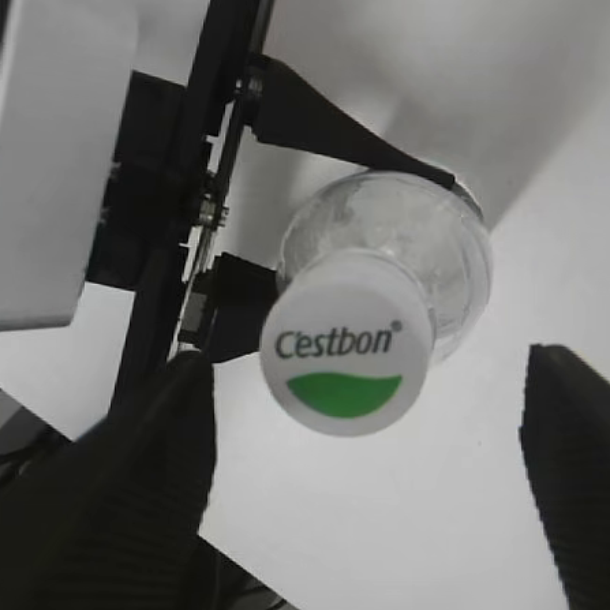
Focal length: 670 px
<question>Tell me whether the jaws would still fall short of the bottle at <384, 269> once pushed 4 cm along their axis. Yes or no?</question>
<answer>no</answer>
